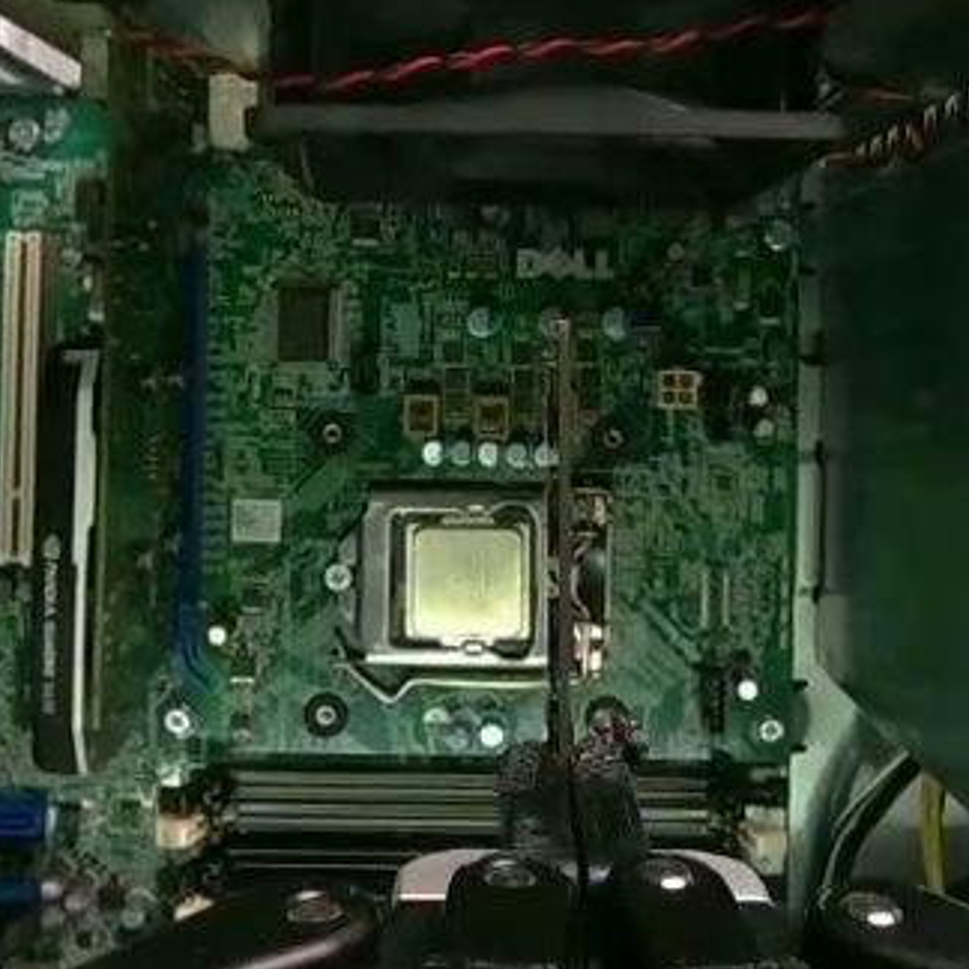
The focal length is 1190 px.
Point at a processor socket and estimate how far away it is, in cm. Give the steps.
Location: (450, 557)
Edges: (445, 488), (445, 668)
Apparent span = 668 - 488 = 180 px
Physical span ~ 4.7 cm
Depth = focal length * physical span / apparent span = 1190 * 4.7 / 180 = 31.1 cm
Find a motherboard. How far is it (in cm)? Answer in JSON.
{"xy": [231, 438], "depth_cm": 31.8}
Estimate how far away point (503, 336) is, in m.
0.319
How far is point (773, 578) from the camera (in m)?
0.318
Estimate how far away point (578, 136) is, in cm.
17.9
